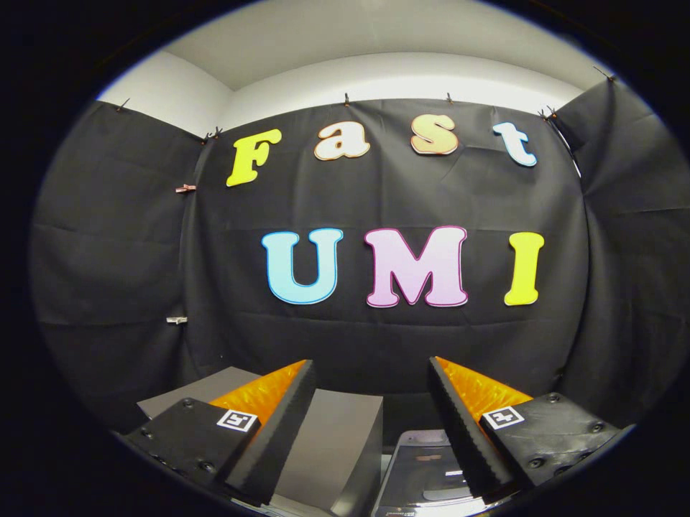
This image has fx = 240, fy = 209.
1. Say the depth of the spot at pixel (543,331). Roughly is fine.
That's 0.65 metres.
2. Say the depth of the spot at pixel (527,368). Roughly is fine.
That's 0.65 metres.
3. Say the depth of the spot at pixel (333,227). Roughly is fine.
That's 0.88 metres.
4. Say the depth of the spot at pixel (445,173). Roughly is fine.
That's 0.80 metres.
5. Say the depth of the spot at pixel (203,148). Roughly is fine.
That's 1.07 metres.
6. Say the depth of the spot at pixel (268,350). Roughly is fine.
That's 0.90 metres.
